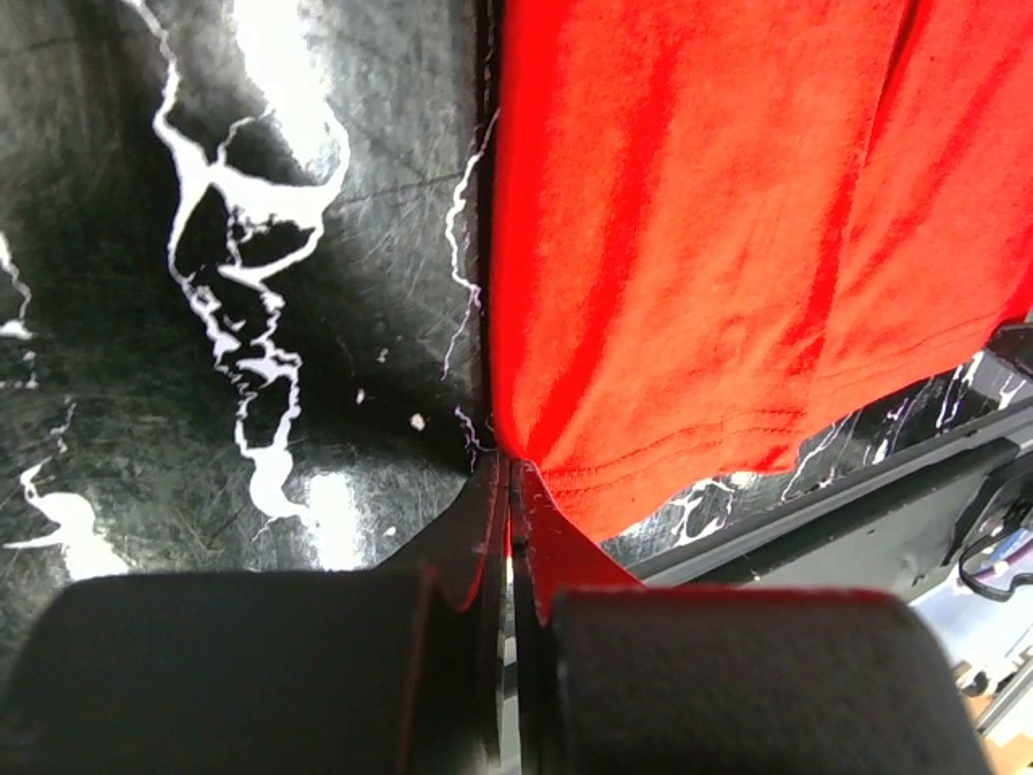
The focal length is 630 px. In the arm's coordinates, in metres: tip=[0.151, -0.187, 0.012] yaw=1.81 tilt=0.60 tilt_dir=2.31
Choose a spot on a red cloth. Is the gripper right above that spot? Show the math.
Red cloth: at (765, 202)
Spot straight below the gripper: (504, 467)
Error right in the image ≈ 0.069 m
Error up in the image ≈ 0.055 m
Image right, in the arm's axes = (cos(yaw), sin(yaw)) = (cos(1.81), sin(1.81)) = (-0.237, 0.972)
Image up, in the arm's axes = (-sin(yaw), cos(yaw)) = (-0.972, -0.237)
Move = error right × image right + error up × image up = 0.069 × (-0.237, 0.972) + 0.055 × (-0.972, -0.237) = (-0.070, 0.054) m
New position = tip + move = (0.151, -0.187) + (-0.070, 0.054) = (0.081, -0.133) m
Distance to move = √((-0.070)² + 0.054²) = 0.088 m
Lined up (within 0.02 m)? 0.088 ≥ 0.02, so no
